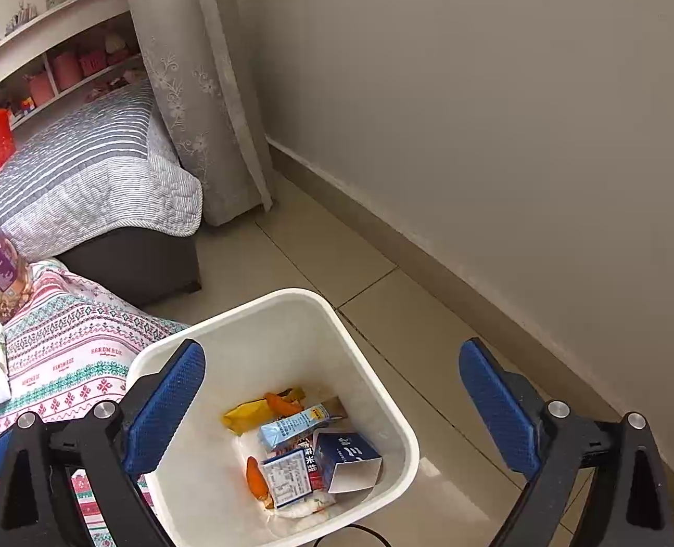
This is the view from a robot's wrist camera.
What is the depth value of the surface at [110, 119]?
17.4 inches
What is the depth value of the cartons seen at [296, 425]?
14.8 inches
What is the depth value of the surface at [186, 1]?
14.7 inches
